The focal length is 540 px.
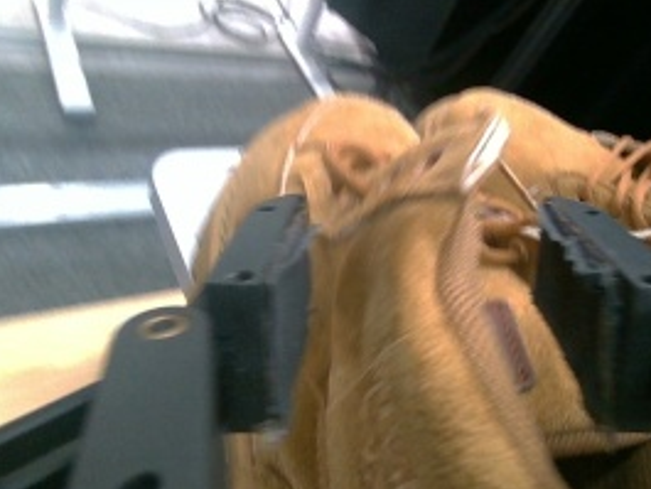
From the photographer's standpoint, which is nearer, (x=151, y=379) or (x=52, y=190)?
(x=151, y=379)

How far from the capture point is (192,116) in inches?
59.03

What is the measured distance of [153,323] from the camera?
3.13 inches

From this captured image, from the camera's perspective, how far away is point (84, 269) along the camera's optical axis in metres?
1.116

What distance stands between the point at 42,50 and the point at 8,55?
0.271ft

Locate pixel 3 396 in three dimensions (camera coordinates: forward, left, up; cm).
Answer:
(33.8, 18.8, -9.0)

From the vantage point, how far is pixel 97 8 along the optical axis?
63.63 inches

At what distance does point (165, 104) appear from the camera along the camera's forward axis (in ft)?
4.869

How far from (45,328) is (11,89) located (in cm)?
116.2

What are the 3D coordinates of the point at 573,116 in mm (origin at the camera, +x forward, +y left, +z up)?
(1405, -688, 355)

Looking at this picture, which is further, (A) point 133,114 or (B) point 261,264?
(A) point 133,114

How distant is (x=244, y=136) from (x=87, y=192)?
0.461m

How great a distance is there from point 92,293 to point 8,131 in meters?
0.440

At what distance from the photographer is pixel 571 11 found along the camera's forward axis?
1.232 m

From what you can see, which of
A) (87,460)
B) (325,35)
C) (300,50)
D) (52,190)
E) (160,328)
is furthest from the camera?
(325,35)

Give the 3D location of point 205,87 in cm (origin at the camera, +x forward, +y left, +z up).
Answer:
(159.5, 34.1, 45.5)

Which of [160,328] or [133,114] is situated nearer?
[160,328]

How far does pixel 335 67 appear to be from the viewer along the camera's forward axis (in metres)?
1.939

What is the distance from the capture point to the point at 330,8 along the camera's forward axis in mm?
1941

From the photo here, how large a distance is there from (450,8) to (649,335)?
165.6 centimetres

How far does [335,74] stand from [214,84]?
1.582 ft

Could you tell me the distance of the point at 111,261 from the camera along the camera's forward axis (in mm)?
1146

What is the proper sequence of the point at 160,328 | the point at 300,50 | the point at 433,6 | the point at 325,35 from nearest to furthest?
the point at 160,328 → the point at 433,6 → the point at 300,50 → the point at 325,35
